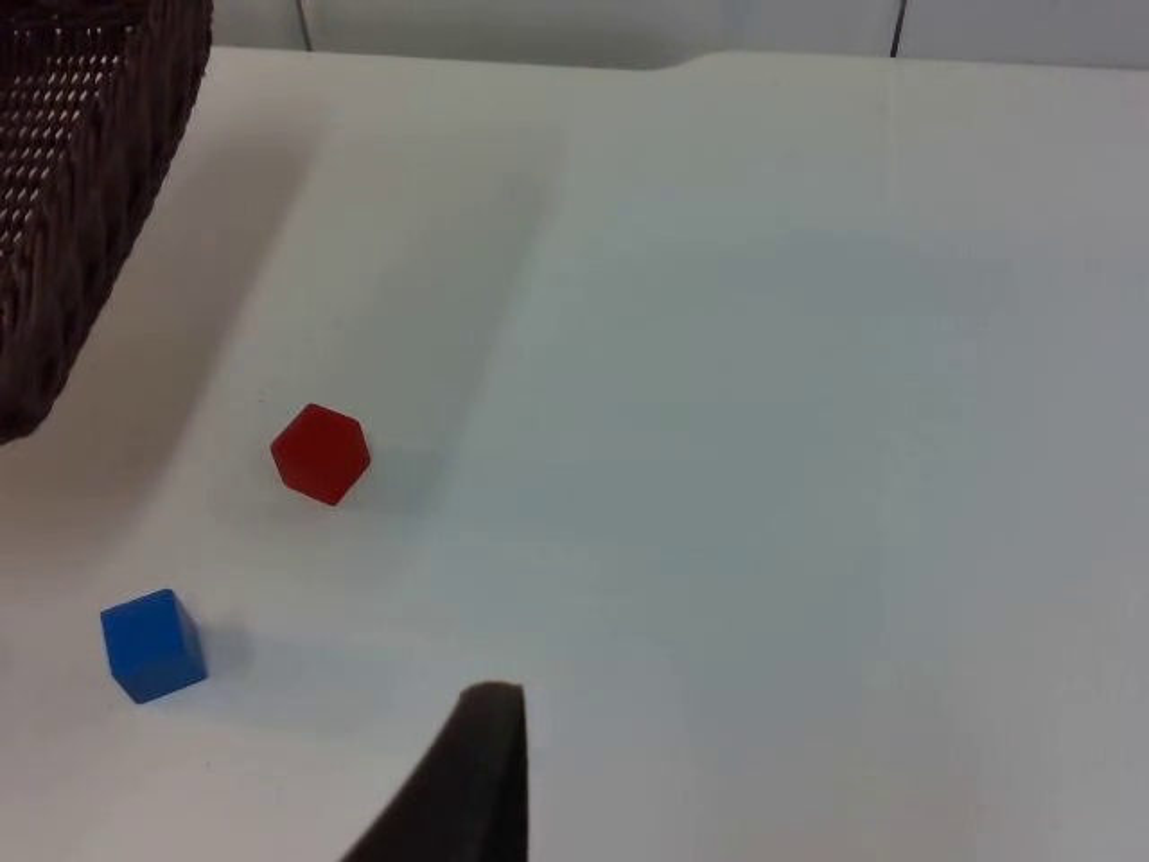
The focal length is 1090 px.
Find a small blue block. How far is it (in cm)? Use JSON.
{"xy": [153, 643], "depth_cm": 41.7}
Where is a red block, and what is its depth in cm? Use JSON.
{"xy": [320, 455], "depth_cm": 47.9}
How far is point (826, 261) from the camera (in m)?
0.592
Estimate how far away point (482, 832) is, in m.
0.084
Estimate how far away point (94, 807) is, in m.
0.407
